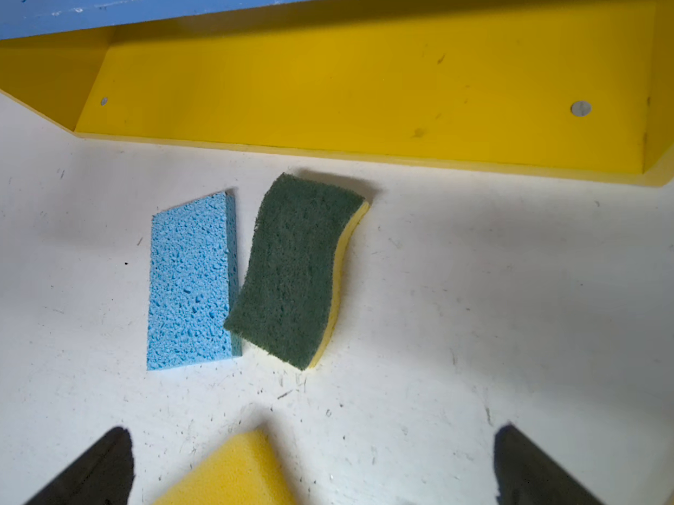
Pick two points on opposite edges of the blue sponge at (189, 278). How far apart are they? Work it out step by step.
Real size ~ 11.8 cm
Opposite edges: (187, 204), (193, 363)
Apparent size = sqrt((193 - 187)**2 + (363 - 204)**2) = 159 px
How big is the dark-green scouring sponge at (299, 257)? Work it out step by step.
Real size ~ 10.9 cm
Opposite edges: (270, 353), (322, 183)
Apparent size = sqrt((322 - 270)**2 + (353 - 183)**2) = 178 px
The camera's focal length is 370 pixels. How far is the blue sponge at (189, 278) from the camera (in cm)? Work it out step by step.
Depth = focal length * real size / apparent size = 370 * 11.8 / 159 = 27.5 cm
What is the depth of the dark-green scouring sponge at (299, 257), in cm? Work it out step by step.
Depth = focal length * real size / apparent size = 370 * 10.9 / 178 = 22.7 cm
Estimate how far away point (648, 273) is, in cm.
18.6
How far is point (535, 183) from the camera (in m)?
0.218
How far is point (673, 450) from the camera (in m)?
0.165
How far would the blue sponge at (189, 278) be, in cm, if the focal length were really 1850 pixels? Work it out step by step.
Depth = focal length * real size / apparent size = 1850 * 11.8 / 159 = 137.3 cm
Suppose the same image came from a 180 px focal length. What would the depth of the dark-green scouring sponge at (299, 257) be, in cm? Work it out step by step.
Depth = focal length * real size / apparent size = 180 * 10.9 / 178 = 11.0 cm
